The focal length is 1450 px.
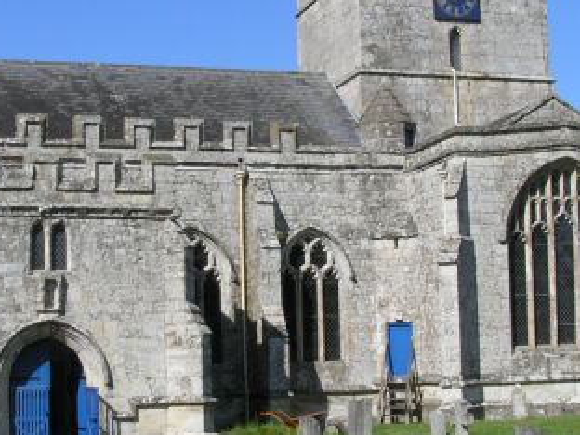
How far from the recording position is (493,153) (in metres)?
34.2

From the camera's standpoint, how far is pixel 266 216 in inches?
1376

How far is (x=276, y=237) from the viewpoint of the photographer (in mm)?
34684

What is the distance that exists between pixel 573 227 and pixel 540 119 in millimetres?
2724

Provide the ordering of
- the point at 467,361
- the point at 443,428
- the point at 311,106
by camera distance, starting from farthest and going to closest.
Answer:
the point at 311,106 > the point at 467,361 > the point at 443,428

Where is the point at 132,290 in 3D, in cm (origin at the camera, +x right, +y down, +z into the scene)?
(-337, 157, 3101)

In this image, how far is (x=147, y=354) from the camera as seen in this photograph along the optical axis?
1219 inches

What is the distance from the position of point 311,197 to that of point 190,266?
5.42 metres

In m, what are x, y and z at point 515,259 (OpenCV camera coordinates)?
(5.38, 0.99, 34.57)

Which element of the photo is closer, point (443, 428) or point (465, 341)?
point (443, 428)

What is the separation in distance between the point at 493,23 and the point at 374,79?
4.39 meters

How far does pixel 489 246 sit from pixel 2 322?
1145 cm

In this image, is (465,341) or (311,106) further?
(311,106)

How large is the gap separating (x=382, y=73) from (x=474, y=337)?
31.9 ft

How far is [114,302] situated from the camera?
3086cm

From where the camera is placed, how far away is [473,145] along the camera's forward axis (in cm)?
3413

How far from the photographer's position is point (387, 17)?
134 feet

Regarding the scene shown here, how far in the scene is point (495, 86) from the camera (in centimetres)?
4175

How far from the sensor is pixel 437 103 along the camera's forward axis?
4087 cm

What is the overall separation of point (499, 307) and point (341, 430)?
184 inches

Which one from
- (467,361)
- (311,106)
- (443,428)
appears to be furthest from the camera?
(311,106)

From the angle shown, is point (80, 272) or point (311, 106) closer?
point (80, 272)

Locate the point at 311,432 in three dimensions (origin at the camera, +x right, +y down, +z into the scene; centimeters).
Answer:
(40, 399, 2705)
